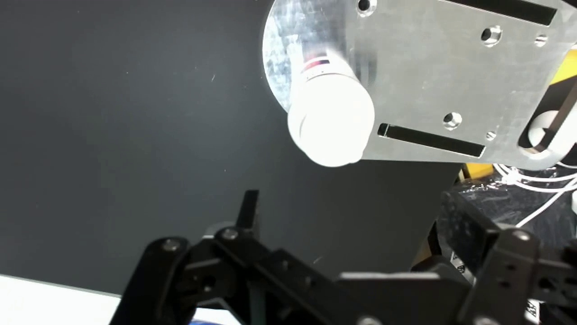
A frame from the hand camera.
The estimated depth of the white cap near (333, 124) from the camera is 7.4 in.
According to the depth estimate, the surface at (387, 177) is 13.0 in from the camera.
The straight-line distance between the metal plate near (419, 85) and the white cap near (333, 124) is 4.9 in.
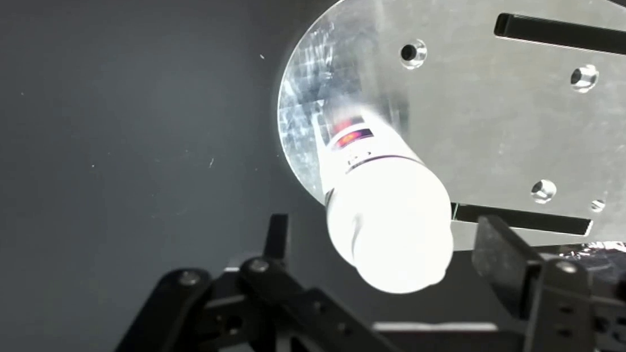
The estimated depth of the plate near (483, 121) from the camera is 9.8 in.
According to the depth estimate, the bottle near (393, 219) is 6.5 in from the camera.
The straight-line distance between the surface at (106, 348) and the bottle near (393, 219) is 10.8 in.
